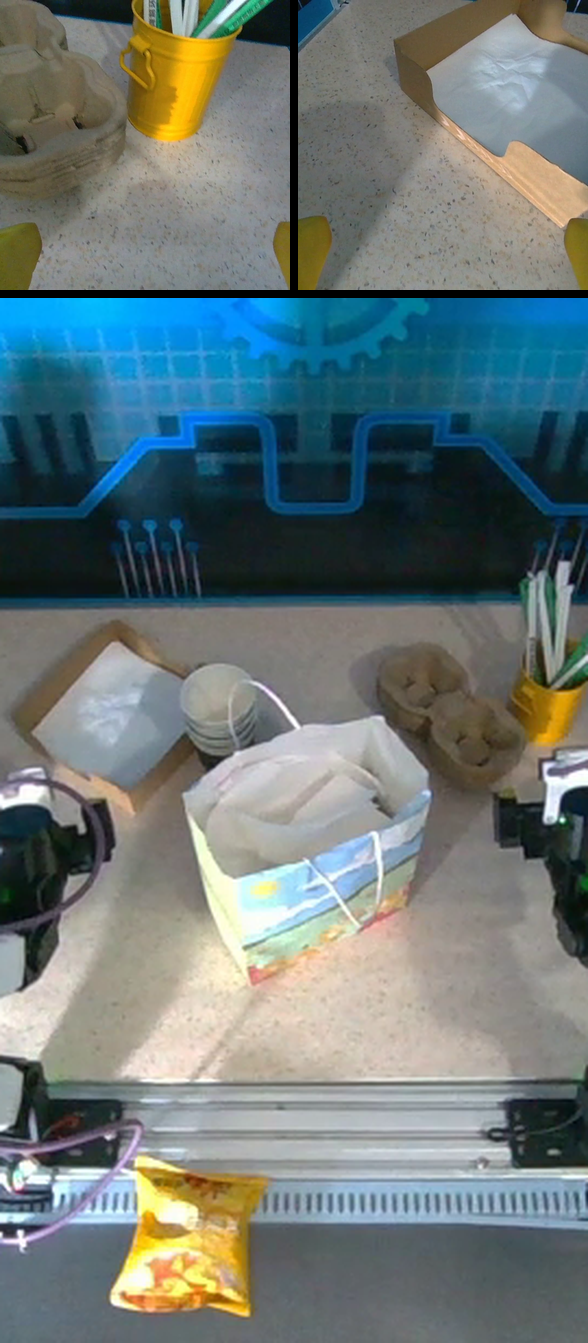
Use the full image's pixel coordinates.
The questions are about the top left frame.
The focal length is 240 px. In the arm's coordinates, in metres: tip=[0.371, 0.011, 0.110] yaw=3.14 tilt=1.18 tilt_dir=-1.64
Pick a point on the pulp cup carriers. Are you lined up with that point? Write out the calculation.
Pulp cup carriers: pixel (38, 133)
Spot straight below the gripper: (135, 285)
Error right in the picture ≈ -0.087 m
Error up in the picture ≈ 0.099 m
Picture right, in the arm's axes = (cos(yaw), sin(yaw)) = (cos(3.14), sin(3.14)) = (-1.000, 0.002)
Picture up, in the arm's axes = (-sin(yaw), cos(yaw)) = (-0.002, -1.000)
Move = error right · picture right + error up · picture up = -0.087 · (-1.000, 0.002) + 0.099 · (-0.002, -1.000) = (0.087, -0.099) m
Goal = tip + move = (0.371, 0.011) + (0.087, -0.099) = (0.458, -0.088) m
Distance to move = √(0.087² + (-0.099)²) = 0.132 m
Lined up (within 0.02 m)? 0.132 ≥ 0.02, so no
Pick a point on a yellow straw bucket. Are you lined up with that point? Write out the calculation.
Yellow straw bucket: pixel (179, 79)
Spot straight below the gripper: (135, 285)
Error right in the picture ≈ 0.023 m
Error up in the picture ≈ 0.134 m
Picture right, in the arm's axes = (cos(yaw), sin(yaw)) = (cos(3.14), sin(3.14)) = (-1.000, 0.002)
Picture up, in the arm's axes = (-sin(yaw), cos(yaw)) = (-0.002, -1.000)
Move = error right · picture right + error up · picture up = 0.023 · (-1.000, 0.002) + 0.134 · (-0.002, -1.000) = (-0.023, -0.134) m
Goal = tip + move = (0.371, 0.011) + (-0.023, -0.134) = (0.348, -0.123) m
Distance to move = √((-0.023)² + (-0.134)²) = 0.136 m
Lined up (within 0.02 m)? 0.136 ≥ 0.02, so no
